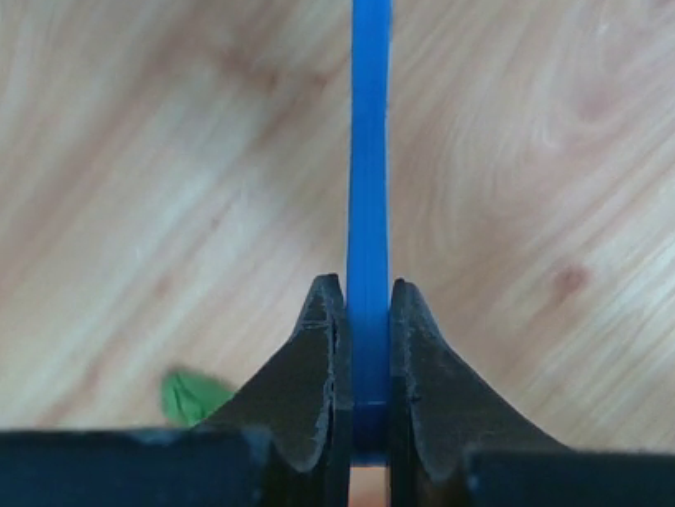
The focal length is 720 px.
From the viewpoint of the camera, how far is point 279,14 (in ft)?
0.951

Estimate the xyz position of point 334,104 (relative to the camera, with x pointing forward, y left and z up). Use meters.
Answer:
(0.298, 0.001, 0.063)

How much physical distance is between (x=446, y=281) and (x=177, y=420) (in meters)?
0.138

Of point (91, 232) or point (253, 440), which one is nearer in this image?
point (253, 440)

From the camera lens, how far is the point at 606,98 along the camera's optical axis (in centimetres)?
29.3

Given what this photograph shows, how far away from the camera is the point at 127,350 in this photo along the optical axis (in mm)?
331

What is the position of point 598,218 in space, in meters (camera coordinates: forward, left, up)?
(0.307, -0.115, 0.015)

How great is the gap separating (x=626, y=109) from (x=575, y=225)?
0.177 feet

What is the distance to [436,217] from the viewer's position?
1.016 ft

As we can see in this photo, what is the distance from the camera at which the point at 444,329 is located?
12.72 inches

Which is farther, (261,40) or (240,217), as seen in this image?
(240,217)

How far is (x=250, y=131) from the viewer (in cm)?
30.3

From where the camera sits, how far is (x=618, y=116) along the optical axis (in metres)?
0.295

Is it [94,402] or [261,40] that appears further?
[94,402]

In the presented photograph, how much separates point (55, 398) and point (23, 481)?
33.1cm

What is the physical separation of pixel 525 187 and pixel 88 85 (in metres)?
0.190

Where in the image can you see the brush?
[373, 91]

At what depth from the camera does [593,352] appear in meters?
0.323
